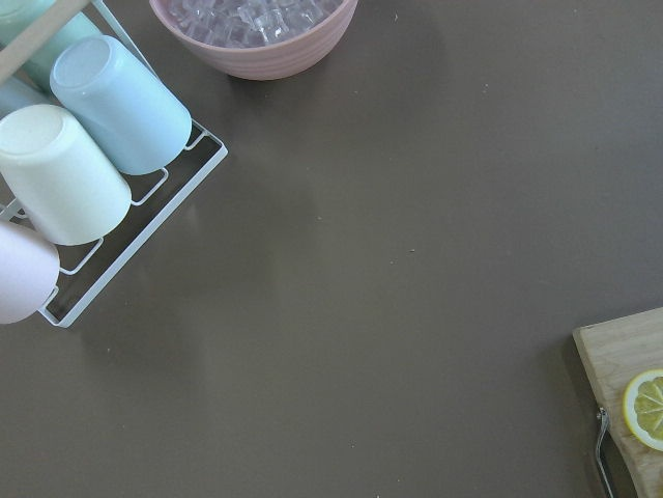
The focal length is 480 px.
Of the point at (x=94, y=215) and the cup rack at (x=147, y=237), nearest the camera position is the point at (x=94, y=215).
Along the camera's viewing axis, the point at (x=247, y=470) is 0.391 meters out.
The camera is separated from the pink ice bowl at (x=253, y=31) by 0.432 meters.
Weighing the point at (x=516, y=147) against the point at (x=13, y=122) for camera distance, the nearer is the point at (x=13, y=122).
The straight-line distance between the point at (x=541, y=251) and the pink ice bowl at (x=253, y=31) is 0.320 meters.
